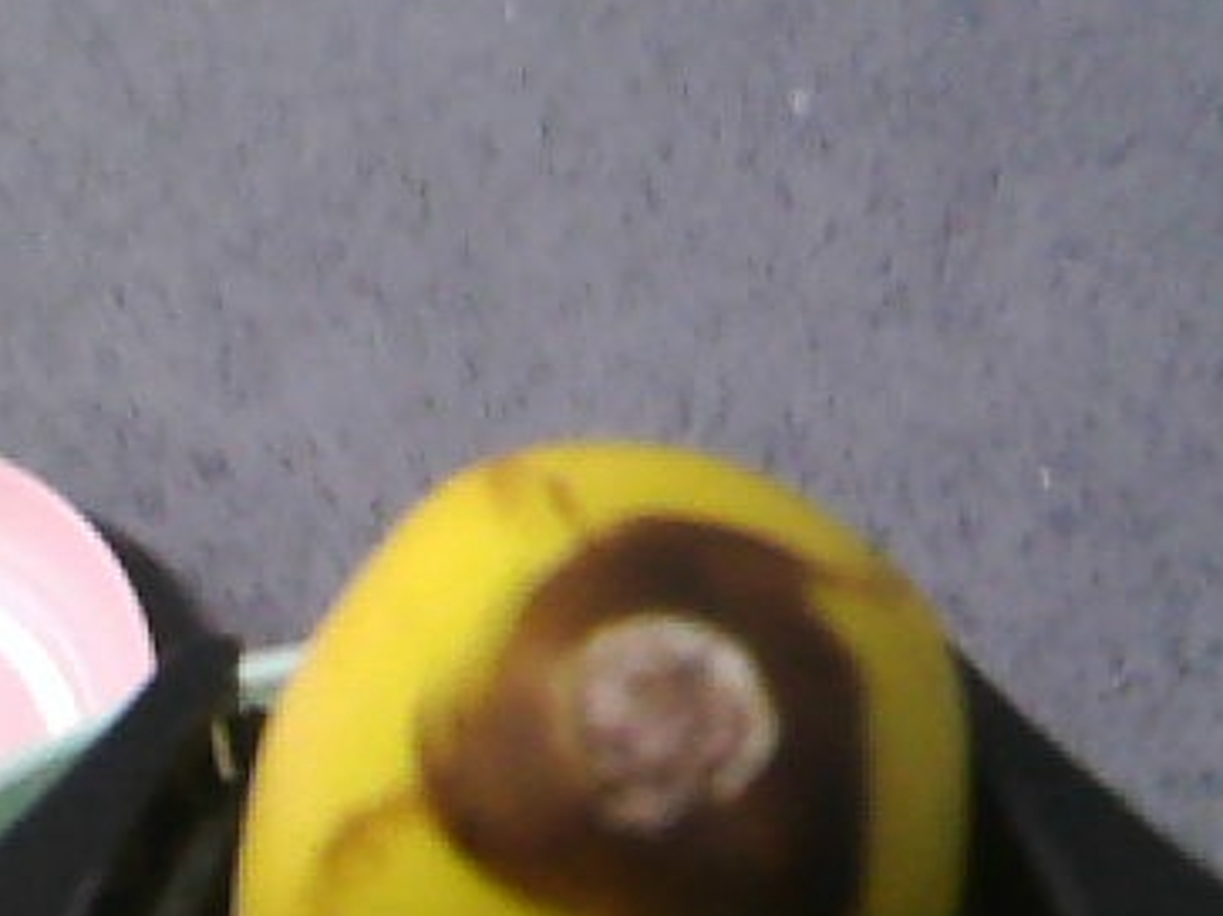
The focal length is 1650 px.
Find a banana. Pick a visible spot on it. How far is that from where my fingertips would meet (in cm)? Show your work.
Where the fingertips would meet: pixel (564, 753), depth ≈ 11.7 cm
Banana: pixel (604, 840), depth ≈ 7.5 cm
Forward = object depth − fingertip depth = 7.5 − 11.7 = -4.2 cm
Right of the fingertips ≈ 0.1 cm
Down from the fingertips ≈ -0.7 cm
Total distance = √(forward² + right² + down²) = √((-4.2)² + 0.1² + (-0.7)²) = 4.3 cm
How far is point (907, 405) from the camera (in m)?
0.365
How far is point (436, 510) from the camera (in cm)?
9.3
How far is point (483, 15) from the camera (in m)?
0.483
